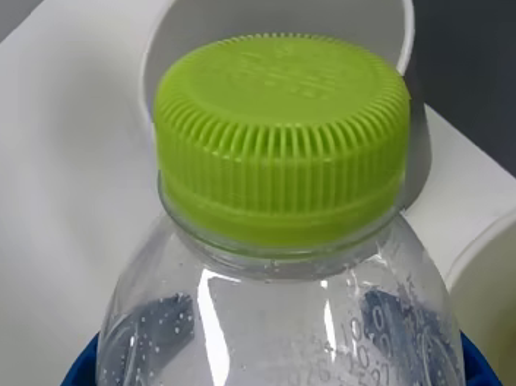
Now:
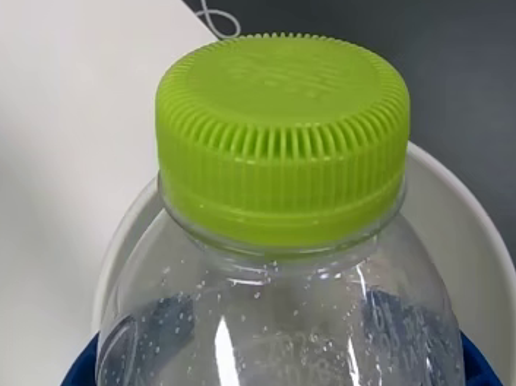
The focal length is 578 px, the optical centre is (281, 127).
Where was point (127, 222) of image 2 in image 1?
[166, 9]
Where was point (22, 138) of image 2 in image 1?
[134, 68]
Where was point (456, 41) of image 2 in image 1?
out of view
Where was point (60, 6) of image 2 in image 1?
out of view
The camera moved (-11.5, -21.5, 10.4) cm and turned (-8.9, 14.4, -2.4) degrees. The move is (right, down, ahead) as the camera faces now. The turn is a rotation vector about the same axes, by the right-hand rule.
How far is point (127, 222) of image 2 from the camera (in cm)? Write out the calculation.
In image 1: (166, 9)
Lens distortion: small
Corrected for the turn = (166, 9) rotated by (8.9, -14.4, 2.4) degrees = (1, -113)
Parallax in y = -113 - 222 = -335 px
Pixels from centre = -113 - 127 = -240 px
Depth = (focal length · move down - pixels from centre · move ahead) / parallax = (578 · (-21.5) - (-240) · 10.4) / (-335) = (-12427 - (-2496)) / (-335) = -9931 / (-335) = 29.6 cm
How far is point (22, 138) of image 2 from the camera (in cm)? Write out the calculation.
In image 1: (134, 68)
Lens distortion: small
Corrected for the turn = (134, 68) rotated by (8.9, -14.4, 2.4) degrees = (-38, -47)
Parallax in y = -47 - 138 = -185 px
Pixels from centre = -47 - 127 = -174 px
Depth = (focal length · move down - pixels from centre · move ahead) / parallax = (578 · (-21.5) - (-174) · 10.4) / (-185) = (-12427 - (-1809.6)) / (-185) = -10617.4 / (-185) = 57.4 cm
